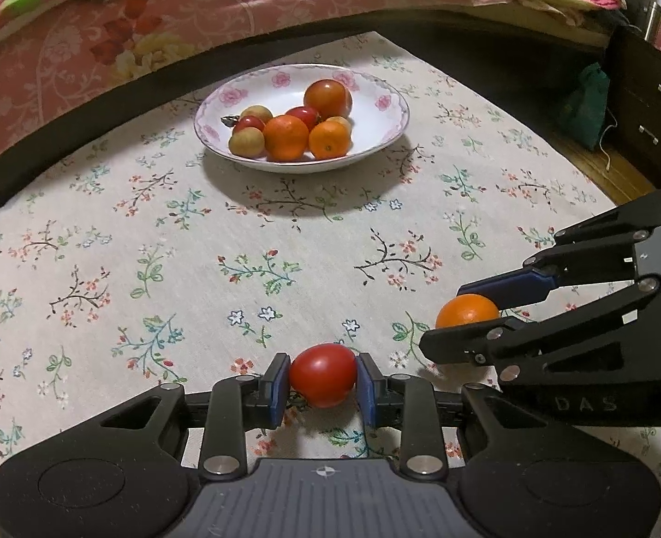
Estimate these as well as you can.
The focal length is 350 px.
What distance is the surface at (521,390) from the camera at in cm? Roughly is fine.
~9 cm

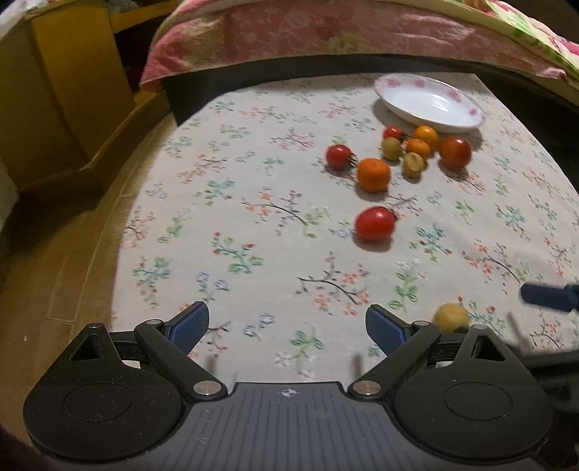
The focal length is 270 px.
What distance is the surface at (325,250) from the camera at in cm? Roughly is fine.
~23 cm

